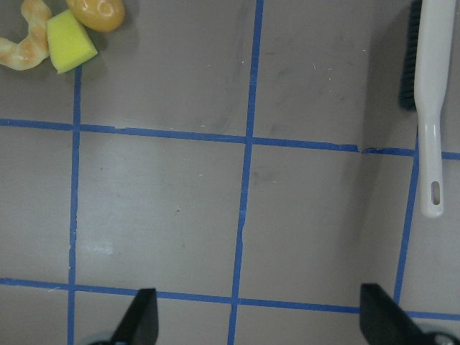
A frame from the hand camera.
In the left-right direction, how far is the white hand brush at pixel column 431, row 93 from the fingers? Measure in centimetres.
22.8 centimetres to the right
